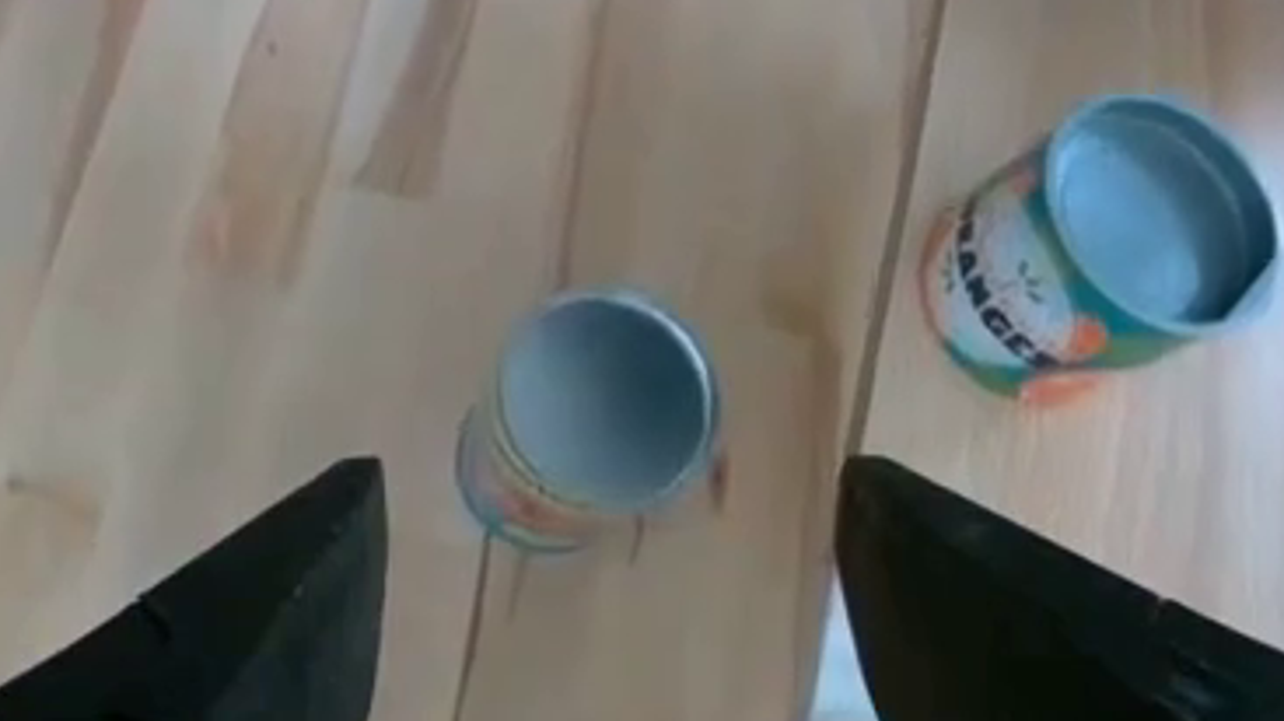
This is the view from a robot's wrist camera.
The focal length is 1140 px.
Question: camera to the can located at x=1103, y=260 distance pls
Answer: 10.2 inches

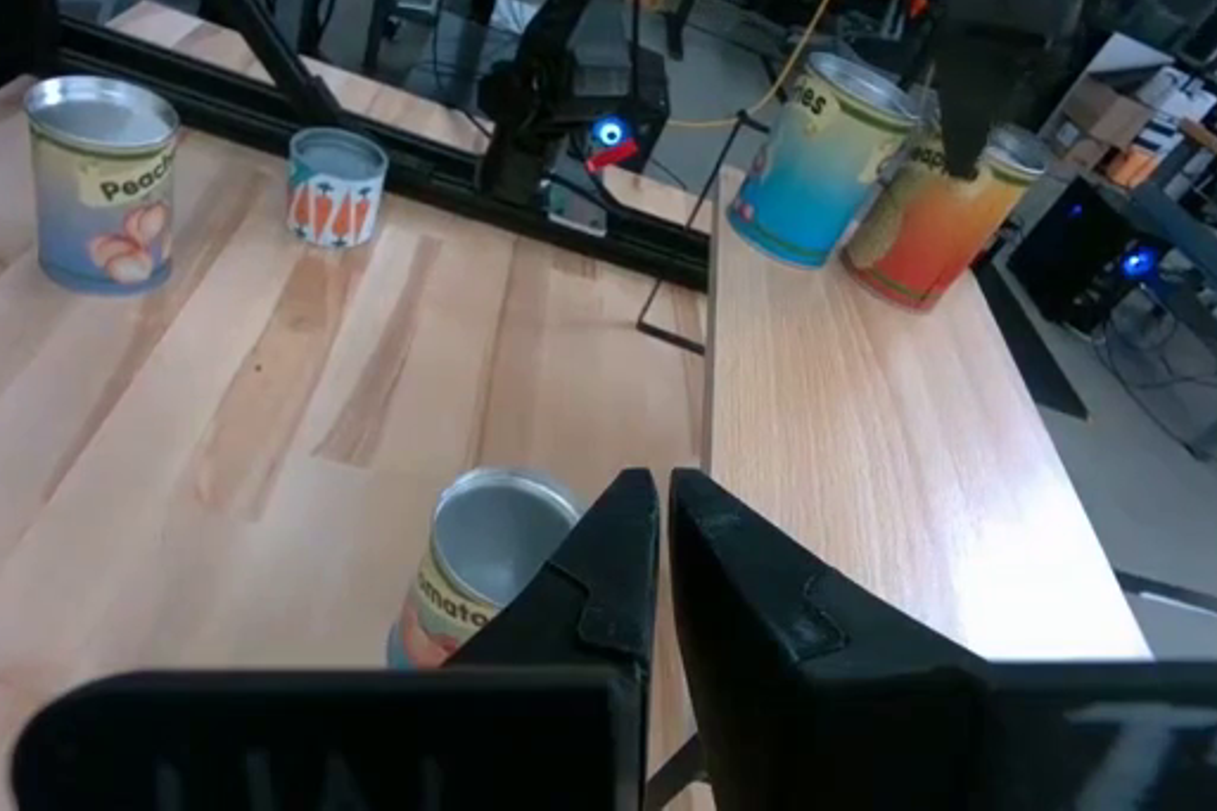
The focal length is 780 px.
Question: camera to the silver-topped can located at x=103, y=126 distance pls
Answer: 15.4 inches

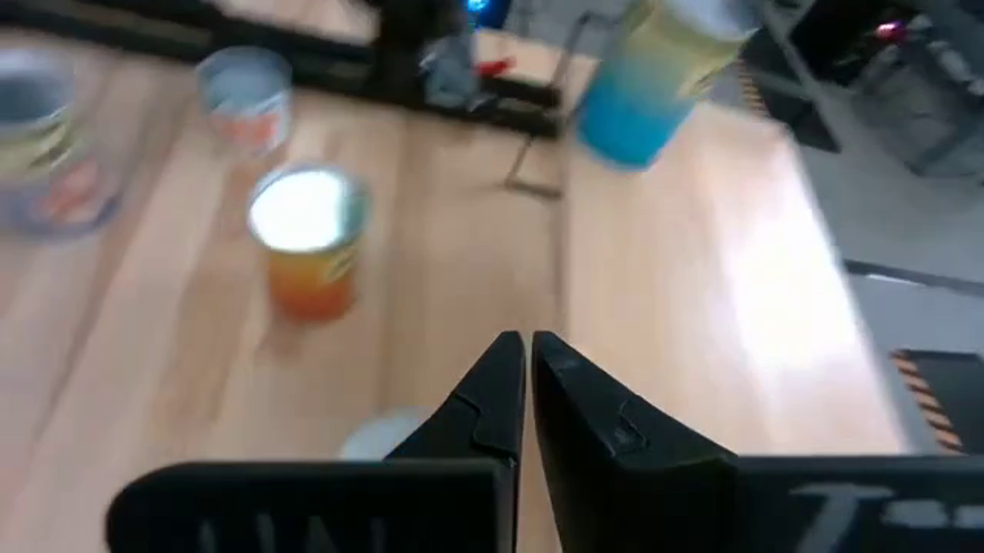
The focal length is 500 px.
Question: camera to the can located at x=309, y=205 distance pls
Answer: 11.7 inches

